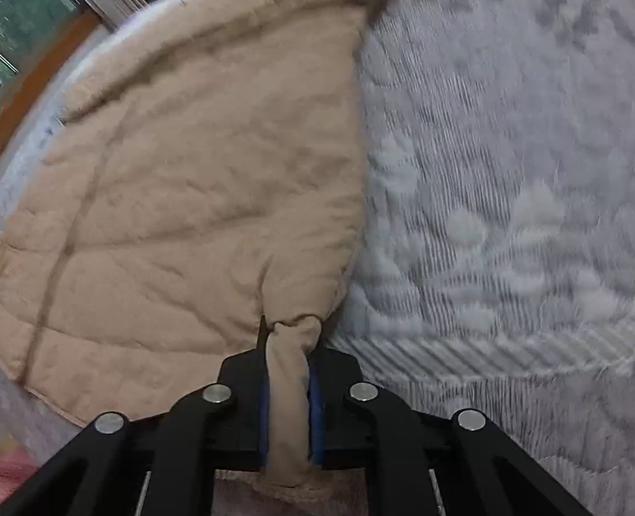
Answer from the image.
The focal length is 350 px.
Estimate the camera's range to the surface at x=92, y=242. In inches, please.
approximately 8.5 in

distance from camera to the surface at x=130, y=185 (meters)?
approximately 0.223 m

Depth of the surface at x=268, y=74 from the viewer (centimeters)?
approximately 20.8 cm

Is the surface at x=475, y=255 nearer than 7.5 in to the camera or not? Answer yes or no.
yes

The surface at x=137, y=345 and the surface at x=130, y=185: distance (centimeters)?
approximately 12.4 cm

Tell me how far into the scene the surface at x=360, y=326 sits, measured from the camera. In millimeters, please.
approximately 139 mm

